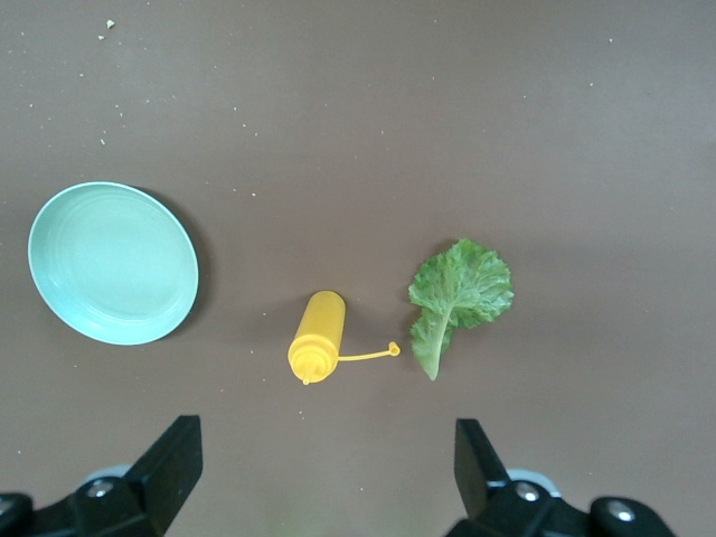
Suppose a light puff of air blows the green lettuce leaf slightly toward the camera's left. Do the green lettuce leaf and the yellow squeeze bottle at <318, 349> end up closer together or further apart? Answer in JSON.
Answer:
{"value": "closer together"}
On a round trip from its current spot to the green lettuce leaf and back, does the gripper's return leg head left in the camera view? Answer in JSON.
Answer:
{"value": "yes"}
